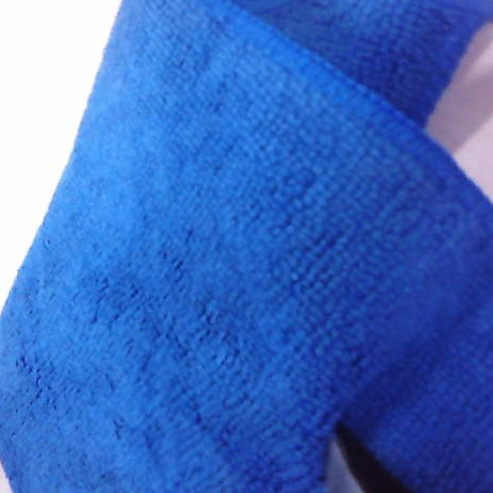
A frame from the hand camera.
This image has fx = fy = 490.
the blue rag ahead of fingertips along the gripper's pointing direction: 2.5 cm
sideways offset of the blue rag from fingertips: 2.7 cm to the right
gripper-frame up/down to the blue rag: 2.1 cm up
